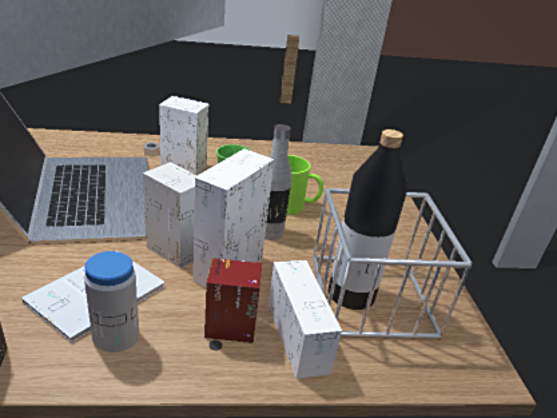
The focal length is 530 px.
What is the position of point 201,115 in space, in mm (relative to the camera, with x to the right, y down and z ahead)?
(-178, -209, 1232)

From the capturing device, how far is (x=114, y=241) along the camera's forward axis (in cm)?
103.0

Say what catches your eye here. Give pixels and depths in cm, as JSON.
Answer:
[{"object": "box", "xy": [170, 213], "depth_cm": 93.7}, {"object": "jar", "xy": [112, 301], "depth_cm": 72.6}]

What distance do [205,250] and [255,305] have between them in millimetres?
160

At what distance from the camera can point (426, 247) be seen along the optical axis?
3.737 feet

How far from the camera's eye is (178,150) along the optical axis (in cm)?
126.6

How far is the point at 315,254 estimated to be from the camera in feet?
3.42

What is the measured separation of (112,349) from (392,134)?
0.53 m

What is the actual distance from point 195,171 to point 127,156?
0.18 metres

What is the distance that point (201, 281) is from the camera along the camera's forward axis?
0.94 metres

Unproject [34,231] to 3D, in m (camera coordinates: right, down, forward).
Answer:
(-0.474, 0.044, 1.009)

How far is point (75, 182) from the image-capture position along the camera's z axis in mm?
1186

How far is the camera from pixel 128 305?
2.452ft

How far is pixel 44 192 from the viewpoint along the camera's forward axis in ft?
3.72
